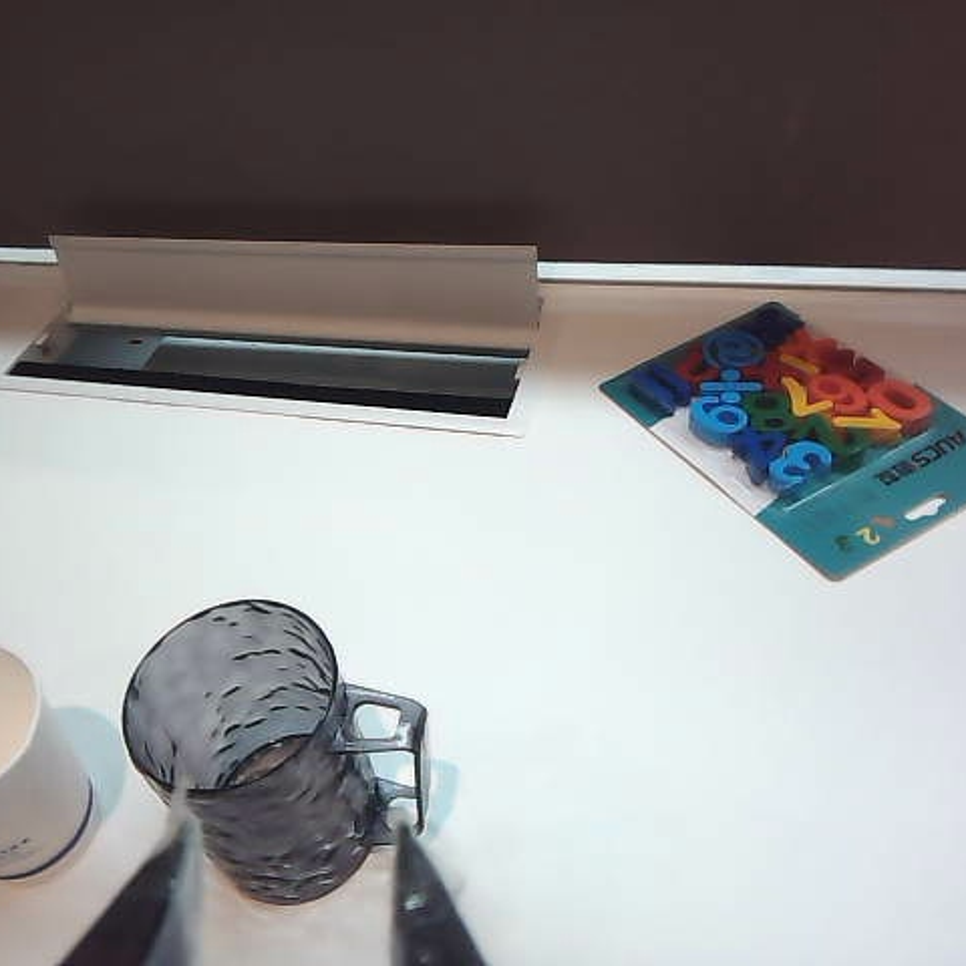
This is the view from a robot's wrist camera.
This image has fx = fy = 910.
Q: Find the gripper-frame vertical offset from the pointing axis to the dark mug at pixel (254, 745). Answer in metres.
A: down by 0.226 metres
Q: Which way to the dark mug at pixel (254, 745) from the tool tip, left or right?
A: left
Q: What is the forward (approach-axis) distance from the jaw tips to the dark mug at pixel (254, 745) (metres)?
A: 0.217 metres
